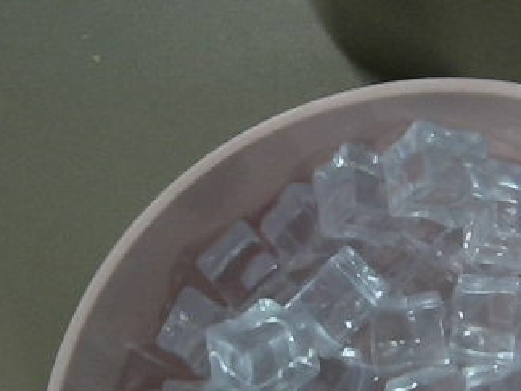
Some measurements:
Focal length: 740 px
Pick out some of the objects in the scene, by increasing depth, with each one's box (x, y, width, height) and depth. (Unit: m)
1. clear plastic ice cube: [381, 121, 106, 104]; 0.203 m
2. clear plastic ice cube: [312, 143, 79, 100]; 0.211 m
3. clear plastic ice cube: [286, 246, 102, 106]; 0.219 m
4. clear plastic ice cube: [370, 291, 79, 81]; 0.223 m
5. clear plastic ice cube: [196, 220, 82, 87]; 0.224 m
6. clear plastic ice cube: [156, 286, 72, 91]; 0.226 m

